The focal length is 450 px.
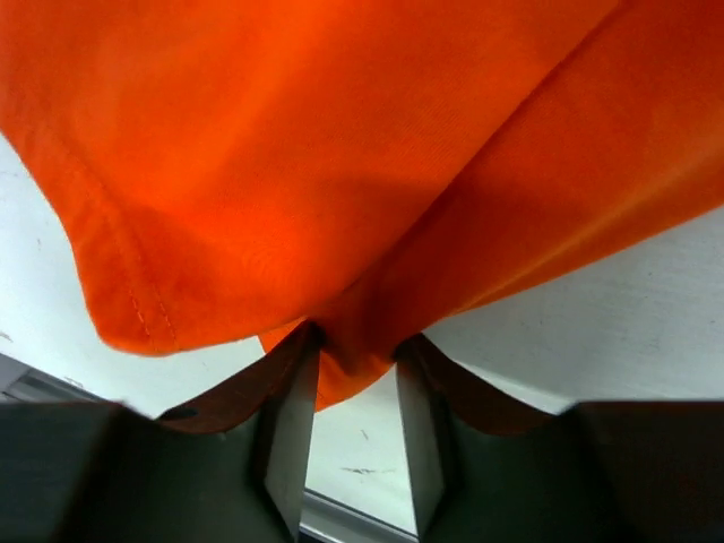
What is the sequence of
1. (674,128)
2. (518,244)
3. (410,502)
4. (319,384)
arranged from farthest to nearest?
(410,502), (319,384), (518,244), (674,128)

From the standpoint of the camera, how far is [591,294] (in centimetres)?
10.9

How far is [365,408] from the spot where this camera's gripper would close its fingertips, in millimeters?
45

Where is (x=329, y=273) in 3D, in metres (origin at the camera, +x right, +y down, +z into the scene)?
(-0.008, 0.001, 0.113)

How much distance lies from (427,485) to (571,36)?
8.9 cm

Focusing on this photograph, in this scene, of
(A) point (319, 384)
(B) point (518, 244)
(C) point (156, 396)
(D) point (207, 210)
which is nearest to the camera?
(B) point (518, 244)

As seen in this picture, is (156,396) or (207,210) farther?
(156,396)

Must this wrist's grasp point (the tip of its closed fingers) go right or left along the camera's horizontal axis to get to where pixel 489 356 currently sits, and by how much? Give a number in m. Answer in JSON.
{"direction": "right", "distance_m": 0.042}

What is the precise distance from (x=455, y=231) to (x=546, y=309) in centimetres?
3.6

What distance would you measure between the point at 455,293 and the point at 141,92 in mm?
99

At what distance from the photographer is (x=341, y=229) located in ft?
0.35

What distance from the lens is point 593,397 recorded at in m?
0.12

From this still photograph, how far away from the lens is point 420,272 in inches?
4.39

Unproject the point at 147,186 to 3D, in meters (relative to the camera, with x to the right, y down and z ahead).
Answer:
(-0.062, -0.025, 0.129)

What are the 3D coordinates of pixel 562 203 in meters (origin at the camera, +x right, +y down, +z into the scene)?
(0.040, -0.013, 0.088)

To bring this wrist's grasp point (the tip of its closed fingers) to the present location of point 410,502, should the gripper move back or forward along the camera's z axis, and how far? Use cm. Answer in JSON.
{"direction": "forward", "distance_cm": 5.0}

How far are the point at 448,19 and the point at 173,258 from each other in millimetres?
96

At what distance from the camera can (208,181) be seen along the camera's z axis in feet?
0.39

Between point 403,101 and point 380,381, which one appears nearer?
point 403,101

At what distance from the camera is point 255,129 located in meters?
0.10

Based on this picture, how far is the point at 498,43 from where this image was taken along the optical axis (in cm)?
7.7

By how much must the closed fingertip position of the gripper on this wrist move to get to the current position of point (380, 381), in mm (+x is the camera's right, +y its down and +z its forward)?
(11, 22, 12)

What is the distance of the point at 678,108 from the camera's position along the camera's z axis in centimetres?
7.4

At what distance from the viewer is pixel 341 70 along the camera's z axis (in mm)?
88

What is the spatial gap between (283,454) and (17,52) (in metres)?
0.14

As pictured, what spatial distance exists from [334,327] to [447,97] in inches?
2.92

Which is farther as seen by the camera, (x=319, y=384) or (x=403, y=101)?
(x=319, y=384)
